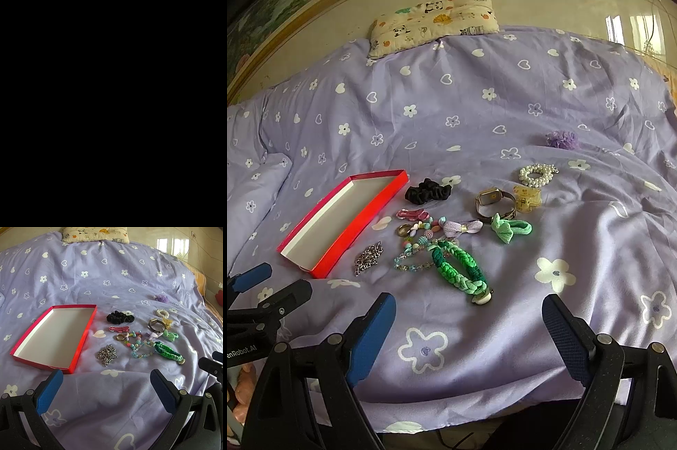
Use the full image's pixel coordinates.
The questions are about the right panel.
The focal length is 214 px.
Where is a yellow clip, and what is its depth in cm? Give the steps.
Location: (527, 201)
Edges: (515, 199), (541, 198)
Size in the image = √((541 − 515)² + (199 − 198)²) = 26 px
True size ≈ 3.6 cm
Distance from the camera = focal length × true size / size in the image = 214 × 3.6 / 26 = 29.6 cm
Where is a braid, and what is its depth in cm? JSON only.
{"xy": [459, 268], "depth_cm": 22.7}
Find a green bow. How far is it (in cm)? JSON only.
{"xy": [510, 229], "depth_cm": 23.8}
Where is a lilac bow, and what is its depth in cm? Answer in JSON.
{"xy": [463, 227], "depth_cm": 26.2}
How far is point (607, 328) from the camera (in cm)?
14.6
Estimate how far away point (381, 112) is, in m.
0.542
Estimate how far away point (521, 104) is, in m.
0.513
